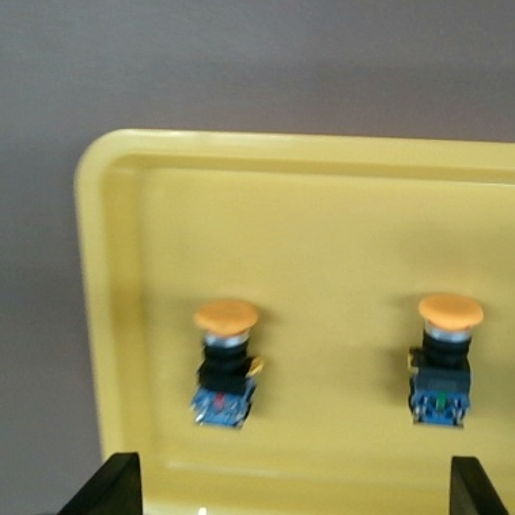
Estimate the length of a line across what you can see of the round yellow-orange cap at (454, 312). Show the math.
True size: about 3.8 cm
Opposite edges: (419, 312), (483, 312)
Apparent size = 483 - 419 = 64 px
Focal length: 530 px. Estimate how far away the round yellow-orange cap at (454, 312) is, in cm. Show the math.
Distance from the camera = focal length * true size / apparent size = 530 * 3.8 / 64 = 31.5 cm
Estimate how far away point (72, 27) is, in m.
0.309
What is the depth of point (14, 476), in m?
0.402
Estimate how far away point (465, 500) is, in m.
0.129
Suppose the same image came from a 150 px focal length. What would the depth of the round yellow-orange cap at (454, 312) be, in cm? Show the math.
Distance from the camera = focal length * true size / apparent size = 150 * 3.8 / 64 = 8.9 cm
